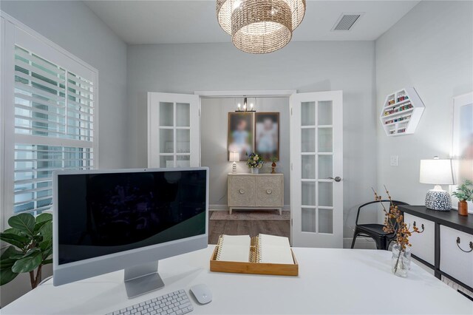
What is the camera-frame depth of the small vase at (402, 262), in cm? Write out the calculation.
Opposite edges: (400, 245), (398, 276)
Real size parallel to the image plane: about 14.1 cm
Apparent size = sqrt((400 - 398)^2 + (276 - 245)^2) = 31 px
Focal length: about 230 px
Distance = focal length * real size / apparent size = 230 * 14.1 / 31 = 104.6 cm
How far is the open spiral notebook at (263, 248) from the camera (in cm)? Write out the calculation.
Opposite edges: (217, 246), (291, 250)
Real size parallel to the image plane: about 37.0 cm
Apparent size = sqrt((291 - 217)^2 + (250 - 246)^2) = 74 px
Distance = focal length * real size / apparent size = 230 * 37.0 / 74 = 115.0 cm
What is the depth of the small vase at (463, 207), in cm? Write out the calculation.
Opposite edges: (462, 200), (463, 216)
Real size parallel to the image plane: about 11.8 cm
Apparent size = sqrt((463 - 462)^2 + (216 - 200)^2) = 16 px
Distance = focal length * real size / apparent size = 230 * 11.8 / 16 = 169.6 cm
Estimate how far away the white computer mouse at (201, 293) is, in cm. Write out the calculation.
Opposite edges: (195, 284), (207, 303)
Real size parallel to the image plane: about 8.6 cm
Apparent size = sqrt((207 - 195)^2 + (303 - 284)^2) = 22 px
Distance = focal length * real size / apparent size = 230 * 8.6 / 22 = 89.9 cm
